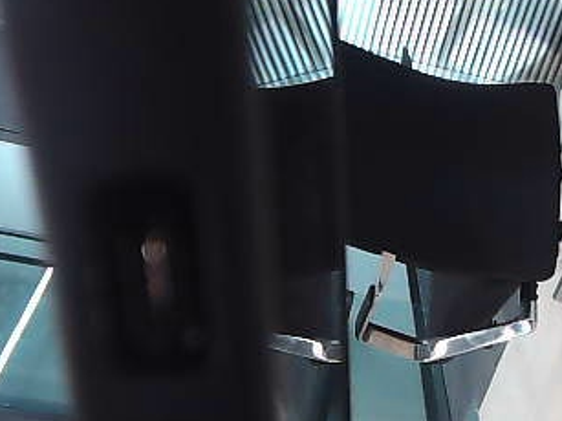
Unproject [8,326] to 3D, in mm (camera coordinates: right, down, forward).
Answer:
(-1112, 484, 3583)

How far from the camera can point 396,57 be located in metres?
2.236

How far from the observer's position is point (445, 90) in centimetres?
165.9

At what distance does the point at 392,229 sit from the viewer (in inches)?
58.55

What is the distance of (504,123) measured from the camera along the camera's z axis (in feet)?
5.396

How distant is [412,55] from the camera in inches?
87.81

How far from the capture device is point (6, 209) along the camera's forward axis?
12.141 ft

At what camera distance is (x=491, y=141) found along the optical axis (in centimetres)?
161.7

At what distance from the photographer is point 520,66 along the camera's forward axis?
87.97 inches

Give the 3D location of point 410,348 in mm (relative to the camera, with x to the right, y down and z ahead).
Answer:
(276, 295, 1745)

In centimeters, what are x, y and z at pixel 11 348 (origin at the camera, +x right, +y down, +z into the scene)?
(-108.2, 56.6, 352.5)

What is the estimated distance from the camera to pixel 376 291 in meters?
1.638
